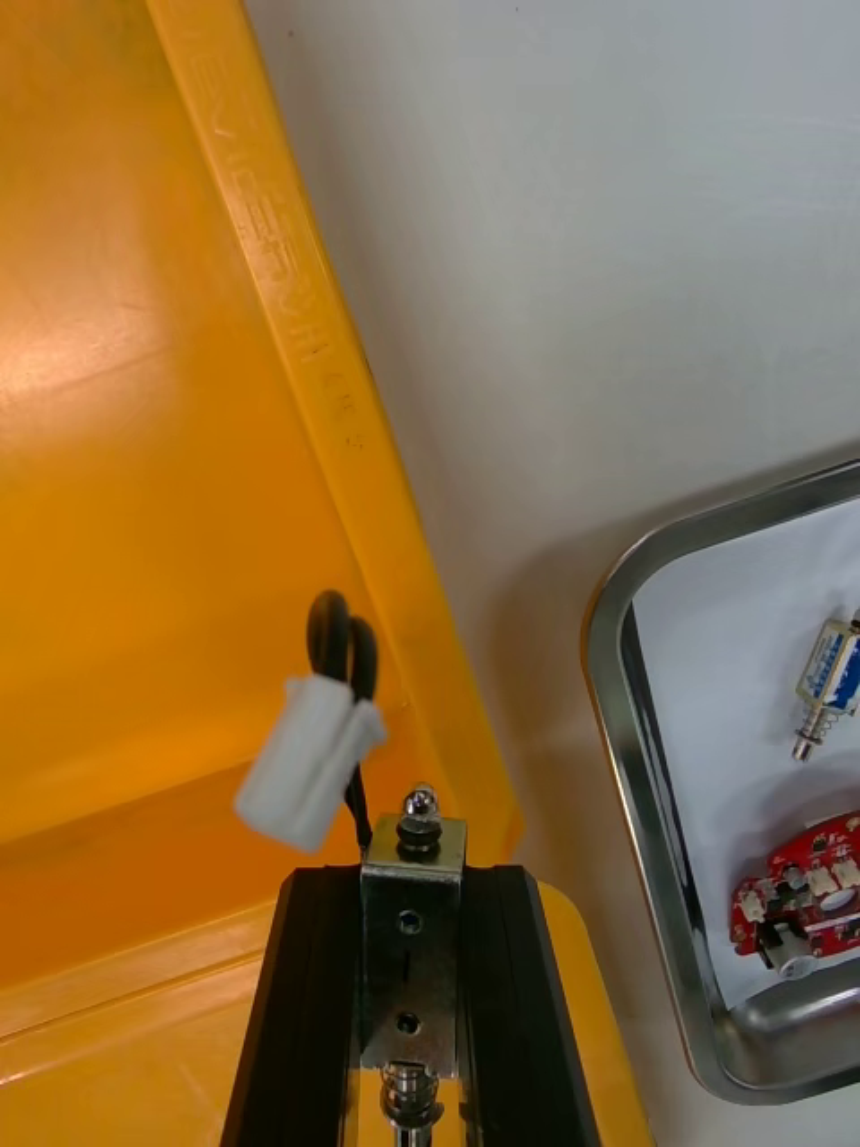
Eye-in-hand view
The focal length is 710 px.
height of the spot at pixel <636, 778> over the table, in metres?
0.031 meters.
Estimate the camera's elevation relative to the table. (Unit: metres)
0.220 meters.
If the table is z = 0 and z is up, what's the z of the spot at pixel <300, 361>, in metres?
0.067 meters.
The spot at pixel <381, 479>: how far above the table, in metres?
0.067 meters.
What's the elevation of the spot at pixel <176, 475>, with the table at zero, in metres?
0.000 meters.
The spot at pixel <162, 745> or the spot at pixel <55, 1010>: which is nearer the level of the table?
The spot at pixel <162, 745>.
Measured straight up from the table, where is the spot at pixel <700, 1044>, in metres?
0.029 meters.
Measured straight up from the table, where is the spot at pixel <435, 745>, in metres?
0.068 meters.
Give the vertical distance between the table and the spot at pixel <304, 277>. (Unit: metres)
0.067 meters.
